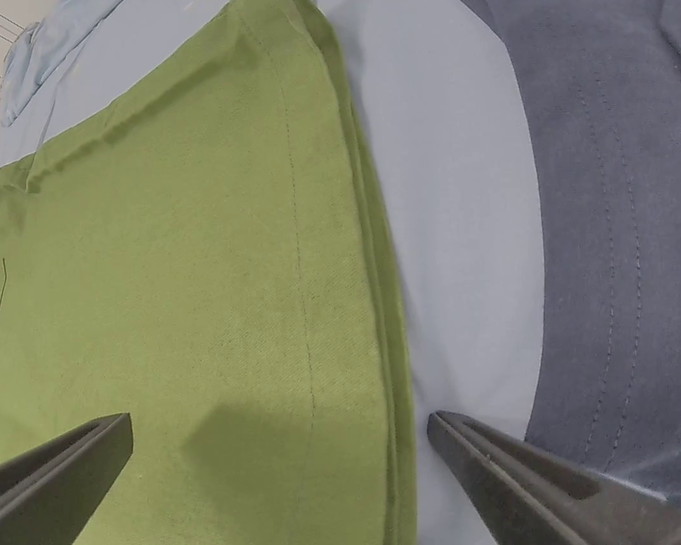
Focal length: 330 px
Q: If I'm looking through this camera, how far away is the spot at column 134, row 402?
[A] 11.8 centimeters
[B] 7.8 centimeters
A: [A] 11.8 centimeters
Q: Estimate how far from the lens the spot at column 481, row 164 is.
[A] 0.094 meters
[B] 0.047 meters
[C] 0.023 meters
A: [A] 0.094 meters
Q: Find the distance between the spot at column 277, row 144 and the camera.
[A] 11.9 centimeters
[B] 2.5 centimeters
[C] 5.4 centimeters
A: [A] 11.9 centimeters
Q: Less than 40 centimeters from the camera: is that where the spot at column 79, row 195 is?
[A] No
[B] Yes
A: [B] Yes
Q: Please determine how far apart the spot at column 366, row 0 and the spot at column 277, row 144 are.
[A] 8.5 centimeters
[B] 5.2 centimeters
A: [A] 8.5 centimeters
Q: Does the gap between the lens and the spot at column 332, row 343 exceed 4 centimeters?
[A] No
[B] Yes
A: [B] Yes
